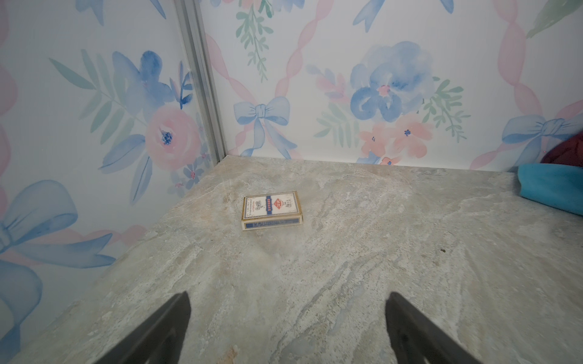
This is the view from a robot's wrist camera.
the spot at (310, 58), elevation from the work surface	193 mm
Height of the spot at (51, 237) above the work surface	42 mm
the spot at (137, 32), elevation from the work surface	241 mm
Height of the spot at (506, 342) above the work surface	0 mm
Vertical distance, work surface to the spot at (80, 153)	112 mm
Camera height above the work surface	209 mm
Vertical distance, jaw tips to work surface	116 mm
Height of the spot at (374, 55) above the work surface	192 mm
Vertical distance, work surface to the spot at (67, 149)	123 mm
